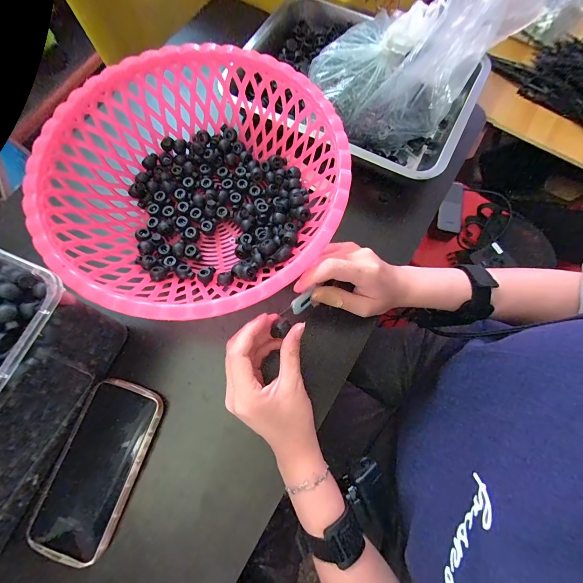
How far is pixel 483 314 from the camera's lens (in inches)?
13.00

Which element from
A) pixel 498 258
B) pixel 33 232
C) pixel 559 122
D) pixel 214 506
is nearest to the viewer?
pixel 33 232

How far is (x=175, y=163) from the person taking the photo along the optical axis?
1.228 ft

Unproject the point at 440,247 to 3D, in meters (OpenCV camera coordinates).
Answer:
(0.349, -0.102, 0.671)

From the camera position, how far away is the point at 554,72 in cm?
70.5

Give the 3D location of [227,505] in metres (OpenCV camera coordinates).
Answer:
(-0.064, 0.214, 0.287)

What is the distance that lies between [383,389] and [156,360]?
344mm

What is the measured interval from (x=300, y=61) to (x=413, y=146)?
0.22 metres

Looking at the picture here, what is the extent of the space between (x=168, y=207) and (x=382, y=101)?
296mm

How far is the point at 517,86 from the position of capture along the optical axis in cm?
73.5

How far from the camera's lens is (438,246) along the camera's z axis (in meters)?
0.67

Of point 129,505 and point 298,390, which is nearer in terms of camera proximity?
point 298,390

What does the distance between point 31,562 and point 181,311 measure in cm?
27.6

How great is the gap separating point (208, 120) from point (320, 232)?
0.815ft

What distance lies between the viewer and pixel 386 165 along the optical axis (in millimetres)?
340

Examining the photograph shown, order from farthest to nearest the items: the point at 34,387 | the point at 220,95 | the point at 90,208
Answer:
the point at 220,95
the point at 90,208
the point at 34,387

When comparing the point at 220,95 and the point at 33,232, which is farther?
the point at 220,95

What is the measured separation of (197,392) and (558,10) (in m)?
1.20

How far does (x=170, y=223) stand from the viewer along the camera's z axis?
344 millimetres

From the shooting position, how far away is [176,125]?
1.214 feet

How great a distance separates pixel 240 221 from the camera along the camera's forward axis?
1.127ft

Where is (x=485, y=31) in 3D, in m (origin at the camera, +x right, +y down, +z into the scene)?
(0.264, -0.355, 0.391)
